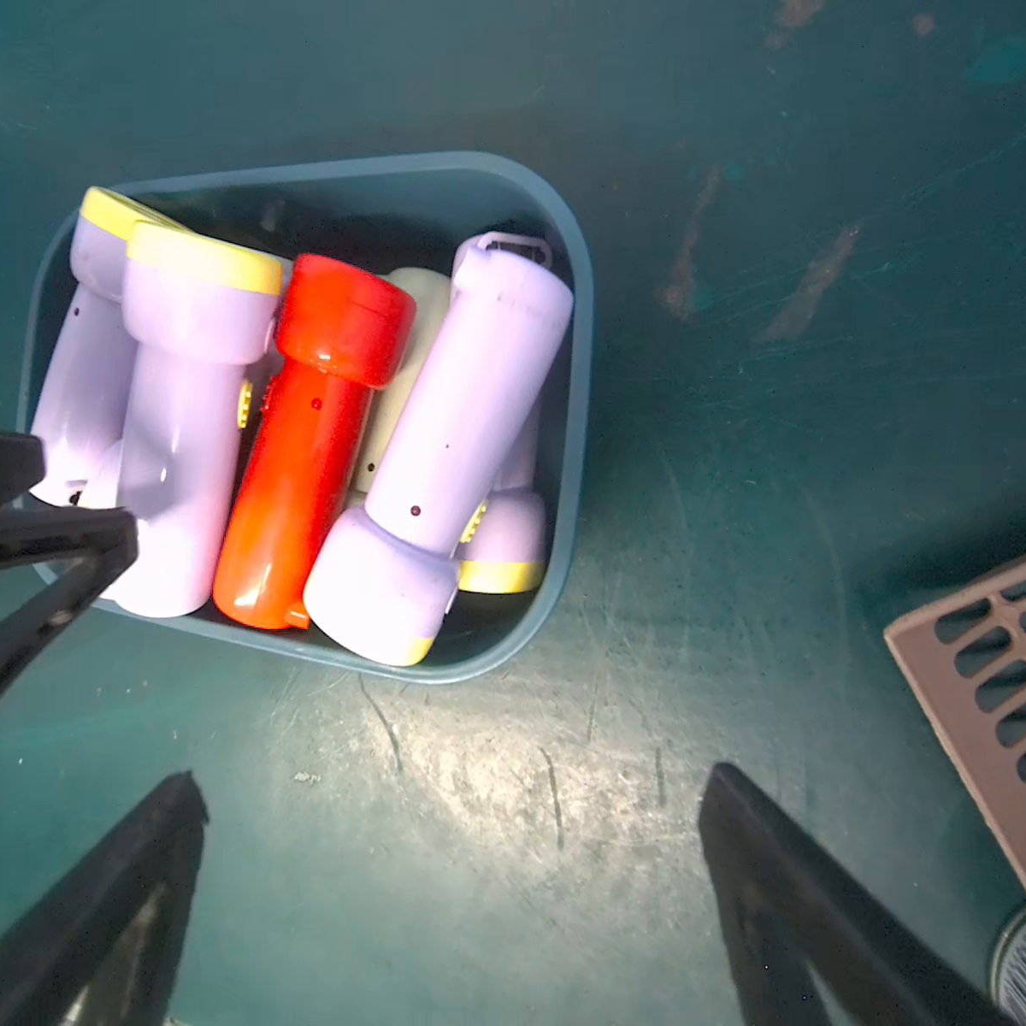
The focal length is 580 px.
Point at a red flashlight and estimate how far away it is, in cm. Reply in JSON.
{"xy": [344, 318], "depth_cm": 19.0}
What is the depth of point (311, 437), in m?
0.197
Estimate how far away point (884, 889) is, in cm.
19.8
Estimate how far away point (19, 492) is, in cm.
19.1
